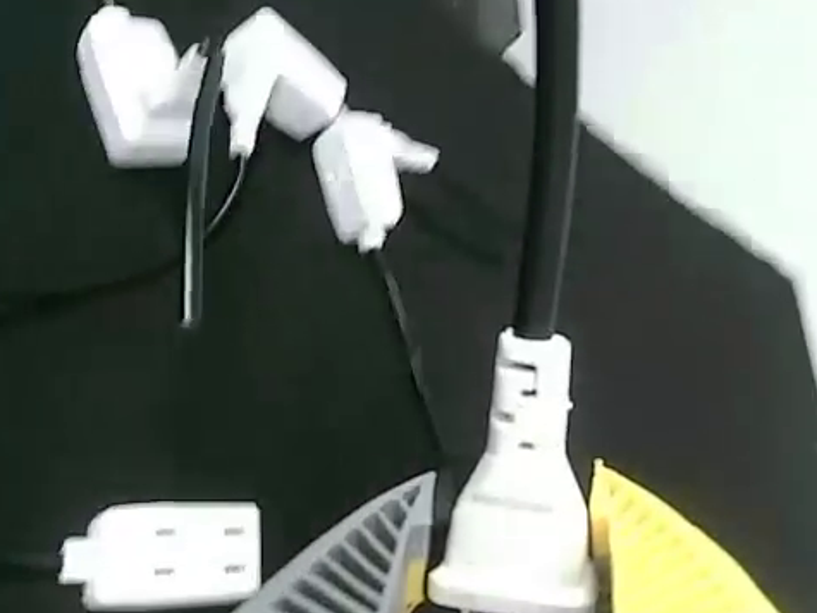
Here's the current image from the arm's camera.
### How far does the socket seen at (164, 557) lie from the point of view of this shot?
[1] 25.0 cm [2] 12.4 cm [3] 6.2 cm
1

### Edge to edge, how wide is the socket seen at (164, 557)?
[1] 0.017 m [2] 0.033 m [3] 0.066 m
2

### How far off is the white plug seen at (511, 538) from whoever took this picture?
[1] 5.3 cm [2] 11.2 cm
2

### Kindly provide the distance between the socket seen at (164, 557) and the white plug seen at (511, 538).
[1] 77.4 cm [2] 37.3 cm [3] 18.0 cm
3

